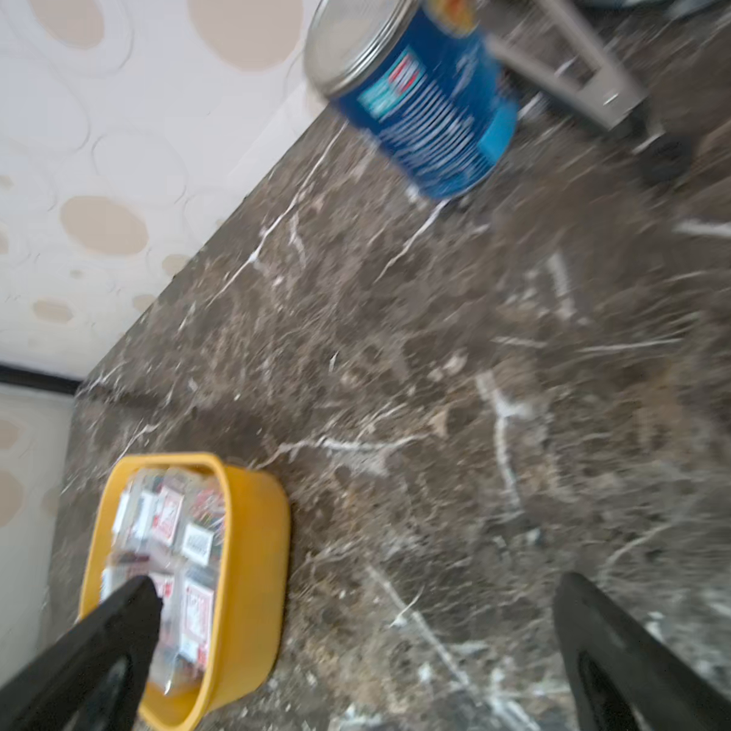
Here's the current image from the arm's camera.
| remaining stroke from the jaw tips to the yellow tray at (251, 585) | 5 inches |
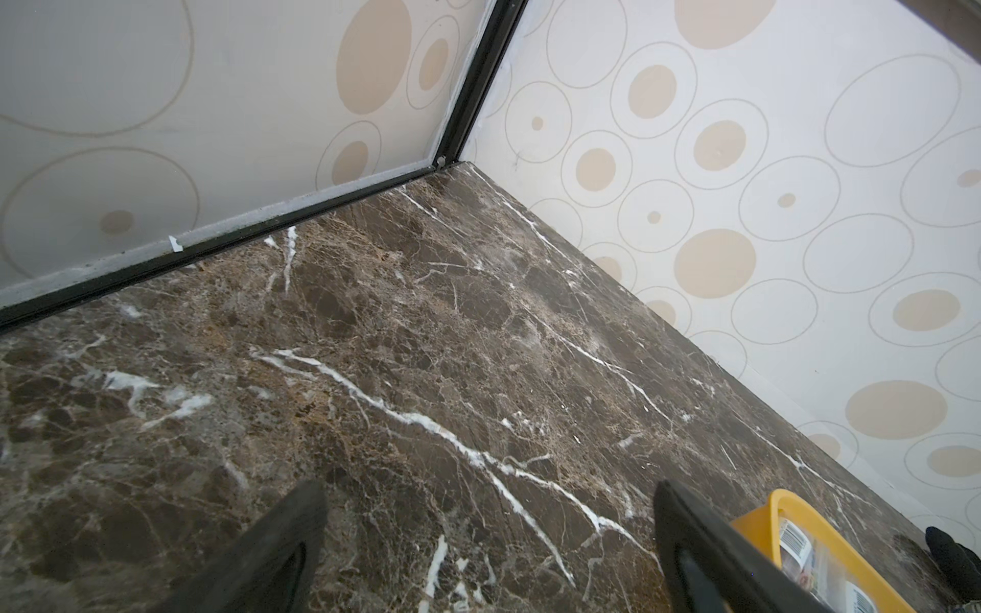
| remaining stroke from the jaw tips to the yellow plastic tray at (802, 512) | 4 inches |
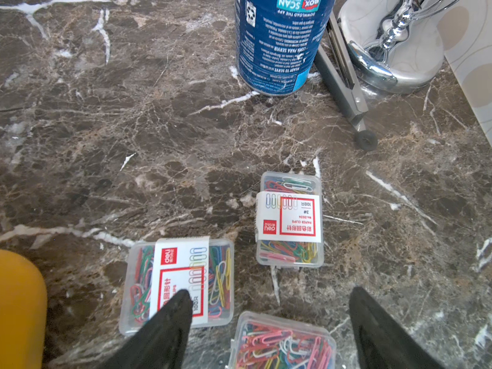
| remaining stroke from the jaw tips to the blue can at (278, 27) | 5 inches |
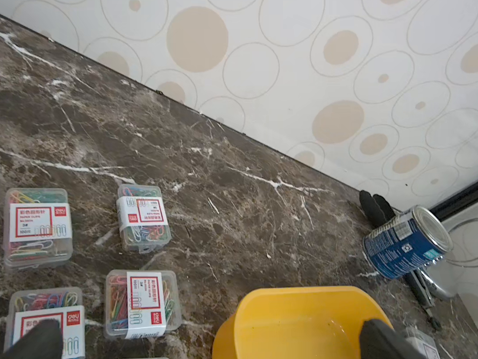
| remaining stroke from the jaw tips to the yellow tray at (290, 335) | 7 inches |
